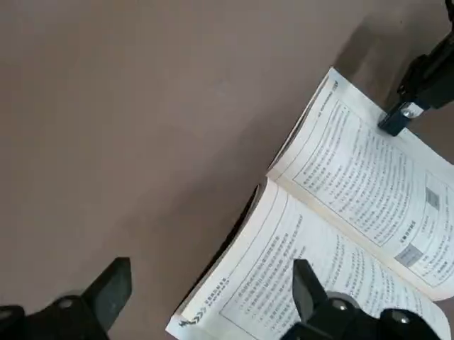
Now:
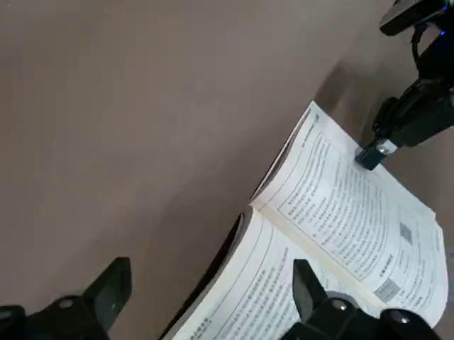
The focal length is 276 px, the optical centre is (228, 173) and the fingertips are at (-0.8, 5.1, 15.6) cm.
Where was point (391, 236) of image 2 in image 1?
[415, 202]
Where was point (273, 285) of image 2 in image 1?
[287, 249]
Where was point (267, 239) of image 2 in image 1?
[281, 208]
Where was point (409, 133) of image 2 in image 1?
[435, 94]
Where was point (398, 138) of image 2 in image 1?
[424, 100]
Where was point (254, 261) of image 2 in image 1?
[268, 227]
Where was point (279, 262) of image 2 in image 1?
[293, 228]
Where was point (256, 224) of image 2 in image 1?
[270, 193]
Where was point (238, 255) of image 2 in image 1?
[252, 223]
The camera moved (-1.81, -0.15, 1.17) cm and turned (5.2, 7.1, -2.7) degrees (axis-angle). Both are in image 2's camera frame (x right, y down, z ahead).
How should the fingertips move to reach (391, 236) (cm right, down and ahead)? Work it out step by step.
Same point in image 1: (415, 202)
Lens distortion: small
With the camera's turn undone = (415, 202) rotated by (-5.2, -7.1, 2.7) degrees = (369, 232)
Shift in x = 369 - 391 = -22 px
Pixels from centre = 369 - 228 = 141 px
Depth = (focal length · move right - pixels from centre · move ahead) / shift = (276 · (-1.81) - 141 · 1.17) / (-22) = (-499.56 - 164.97) / (-22) = -664.53 / (-22) = 30.2 cm
Right of the camera ≈ 18.1 cm
Down from the camera ≈ 6.9 cm
Offset = (right, down, depth) - fingertips = (18.1, 6.9, 30.2) - (-0.8, 5.1, 15.6) = (18.9, 1.8, 14.6) cm
If I closed now, would that point be between the fingertips? no
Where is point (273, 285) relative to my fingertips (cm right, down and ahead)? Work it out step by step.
Same point in image 1: (287, 249)
Lens distortion: small
With the camera's turn undone = (287, 249) rotated by (-5.2, -7.1, 2.7) degrees = (249, 277)
Shift in x = 249 - 273 = -24 px
Pixels from centre = 249 - 228 = 21 px
Depth = (focal length · move right - pixels from centre · move ahead) / shift = (276 · (-1.81) - 21 · 1.17) / (-24) = (-499.56 - 24.57) / (-24) = -524.13 / (-24) = 21.8 cm
Right of the camera = (x - centre x) · depth / focal length = (273 - 228) · 21.8 / 276 = 3.6 cm
Down from the camera = (y - centre y) · depth / focal length = (285 - 173) · 21.8 / 276 = 8.8 cm
Offset = (right, down, depth) - fingertips = (3.6, 8.8, 21.8) - (-0.8, 5.1, 15.6) = (4.4, 3.7, 6.2) cm
If I closed now, would that point be between the fingertips? no
